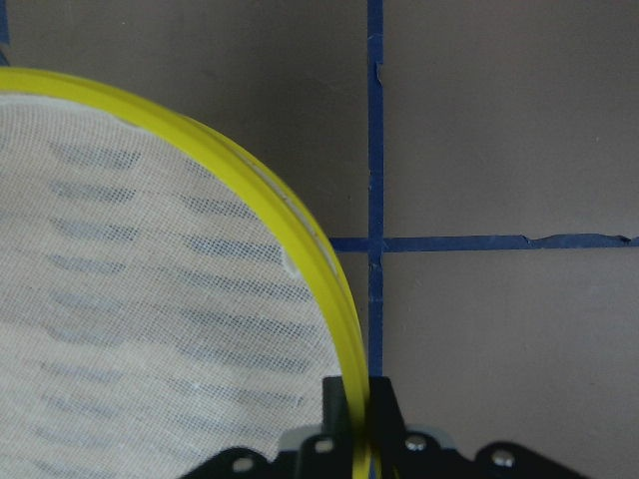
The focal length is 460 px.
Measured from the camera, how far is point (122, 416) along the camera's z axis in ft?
0.598

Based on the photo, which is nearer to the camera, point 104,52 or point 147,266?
point 147,266

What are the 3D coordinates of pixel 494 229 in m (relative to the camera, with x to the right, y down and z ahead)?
(0.119, -0.007, 0.319)

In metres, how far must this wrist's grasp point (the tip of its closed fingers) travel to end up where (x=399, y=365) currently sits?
0.182

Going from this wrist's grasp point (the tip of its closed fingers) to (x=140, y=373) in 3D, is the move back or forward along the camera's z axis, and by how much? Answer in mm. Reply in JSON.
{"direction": "forward", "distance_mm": 20}

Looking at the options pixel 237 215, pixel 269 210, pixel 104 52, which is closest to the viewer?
pixel 269 210

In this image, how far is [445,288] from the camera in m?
0.325

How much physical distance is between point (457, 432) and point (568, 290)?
5.13 inches

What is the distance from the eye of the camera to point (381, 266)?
1.054ft

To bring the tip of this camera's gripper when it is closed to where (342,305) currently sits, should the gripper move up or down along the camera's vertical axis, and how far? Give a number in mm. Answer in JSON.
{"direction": "up", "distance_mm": 38}

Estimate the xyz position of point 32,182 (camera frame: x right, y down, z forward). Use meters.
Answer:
(-0.103, -0.020, 0.165)

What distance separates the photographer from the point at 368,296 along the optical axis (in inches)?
12.77

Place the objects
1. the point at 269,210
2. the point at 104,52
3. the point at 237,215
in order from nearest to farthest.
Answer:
the point at 269,210 < the point at 237,215 < the point at 104,52

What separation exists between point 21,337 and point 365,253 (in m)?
0.205

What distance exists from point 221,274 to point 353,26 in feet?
0.665

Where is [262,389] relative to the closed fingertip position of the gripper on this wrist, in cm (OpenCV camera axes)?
(-3.4, 0.0, 1.7)

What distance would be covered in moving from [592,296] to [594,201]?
68 millimetres

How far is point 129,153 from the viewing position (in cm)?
16.2

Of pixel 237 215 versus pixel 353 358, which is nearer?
pixel 353 358

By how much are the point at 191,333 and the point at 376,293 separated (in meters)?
0.172

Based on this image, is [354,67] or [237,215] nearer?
[237,215]

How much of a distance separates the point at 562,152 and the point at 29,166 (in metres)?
0.305

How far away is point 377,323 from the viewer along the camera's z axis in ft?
1.075

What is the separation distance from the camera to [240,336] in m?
0.175

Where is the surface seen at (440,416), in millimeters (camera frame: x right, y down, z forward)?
(87, 130, 340)

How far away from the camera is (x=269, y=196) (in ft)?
0.434

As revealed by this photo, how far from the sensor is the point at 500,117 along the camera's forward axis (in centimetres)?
30.7
